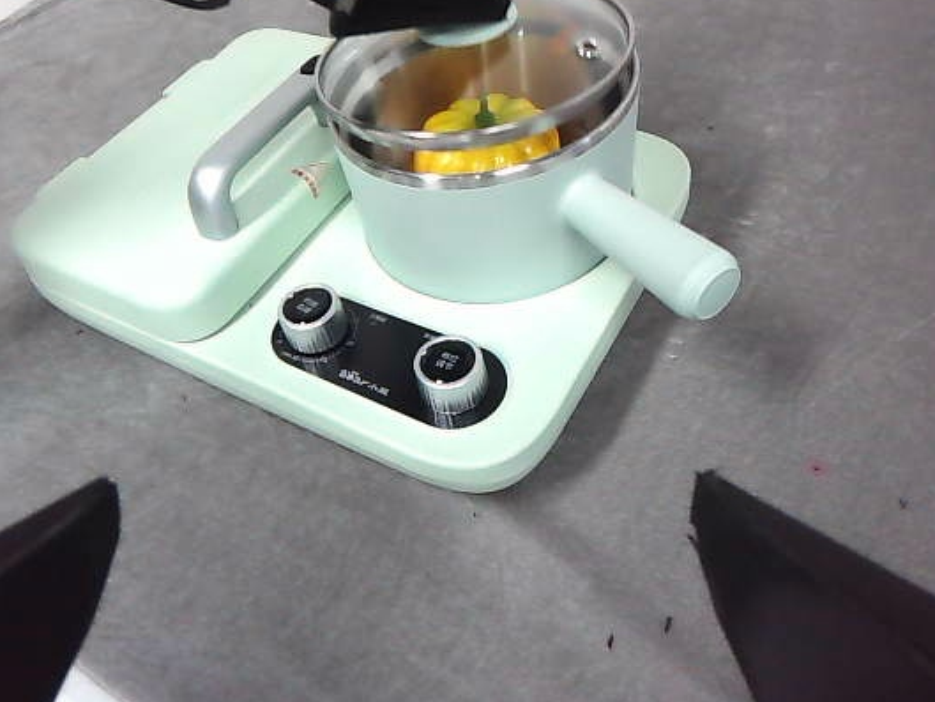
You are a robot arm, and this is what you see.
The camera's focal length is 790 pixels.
1. Does the pumpkin at (490, 156) appear to the right of the jaws?
Yes
2. If you had to move the mint-green small steamer at (490, 223) by hand to line it up with the gripper, which sideways direction in the image would you move it?
left
3. Is 0.45 meters of forward travel too little to carry the fingertips to the point where they line up with the pumpkin at (490, 156)?
No
